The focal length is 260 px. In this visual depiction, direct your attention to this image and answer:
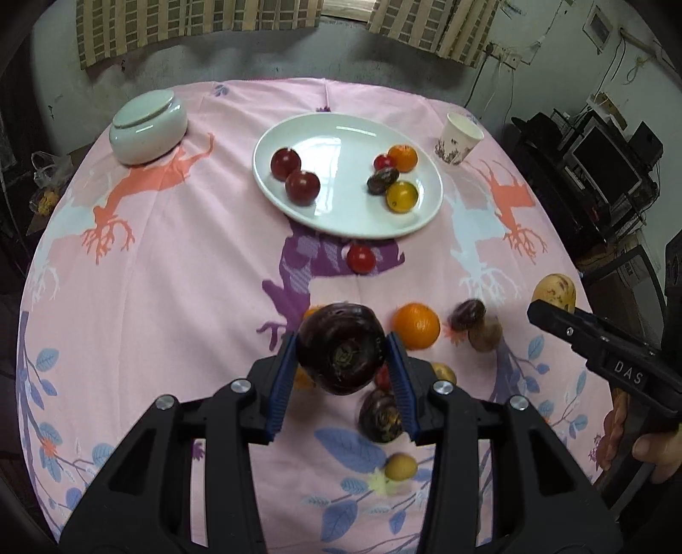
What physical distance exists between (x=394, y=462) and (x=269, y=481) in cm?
10.9

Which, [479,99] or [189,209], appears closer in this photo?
[189,209]

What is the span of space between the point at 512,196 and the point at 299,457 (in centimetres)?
51.1

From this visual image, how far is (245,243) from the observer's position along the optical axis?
0.265m

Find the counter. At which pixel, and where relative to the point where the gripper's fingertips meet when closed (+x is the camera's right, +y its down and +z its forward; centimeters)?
(171, 277), offset (-17.5, -2.8, 9.9)

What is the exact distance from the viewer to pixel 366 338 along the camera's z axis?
0.362ft

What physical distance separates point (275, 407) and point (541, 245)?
0.469m

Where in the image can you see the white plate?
[341, 222]

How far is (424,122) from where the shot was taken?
1.527ft

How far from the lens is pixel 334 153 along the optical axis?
359 mm

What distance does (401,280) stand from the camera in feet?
0.930

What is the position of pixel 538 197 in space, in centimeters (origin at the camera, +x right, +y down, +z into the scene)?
(94.3, -34.9, 95.8)

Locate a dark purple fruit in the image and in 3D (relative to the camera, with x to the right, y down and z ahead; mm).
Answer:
(341, 354), at (0, 36, 108)

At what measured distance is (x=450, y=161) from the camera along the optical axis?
0.396m

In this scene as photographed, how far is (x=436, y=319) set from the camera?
0.229 m

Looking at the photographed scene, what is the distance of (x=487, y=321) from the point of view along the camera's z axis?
0.819 feet

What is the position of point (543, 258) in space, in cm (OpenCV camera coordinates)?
(34.0, -2.2, 34.3)

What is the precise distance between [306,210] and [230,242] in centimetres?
9.3

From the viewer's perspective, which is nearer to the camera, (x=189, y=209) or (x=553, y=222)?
(x=189, y=209)

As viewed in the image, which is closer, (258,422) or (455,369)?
(258,422)
